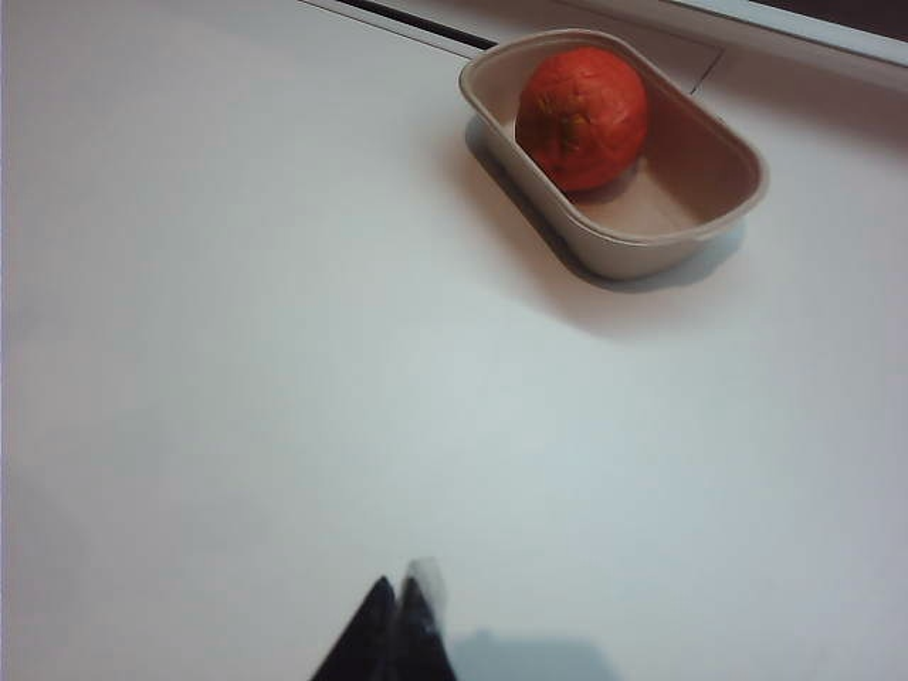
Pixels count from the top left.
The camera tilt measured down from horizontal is 53 deg.
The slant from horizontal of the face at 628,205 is 0 deg.
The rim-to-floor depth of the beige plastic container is 4.8cm.
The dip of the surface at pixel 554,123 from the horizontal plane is 61 deg.
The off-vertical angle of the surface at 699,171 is 16 deg.
